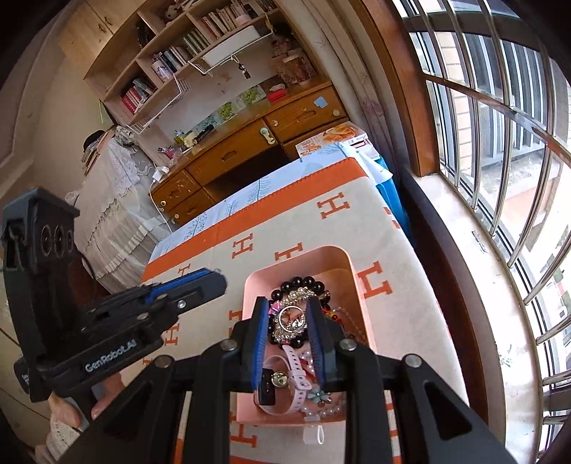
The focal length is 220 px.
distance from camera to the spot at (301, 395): 16.2cm.
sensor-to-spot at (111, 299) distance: 13.0cm.
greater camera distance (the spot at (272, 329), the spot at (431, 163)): The spot at (431, 163).
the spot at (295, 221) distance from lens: 35.5cm.
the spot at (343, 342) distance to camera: 7.8cm.
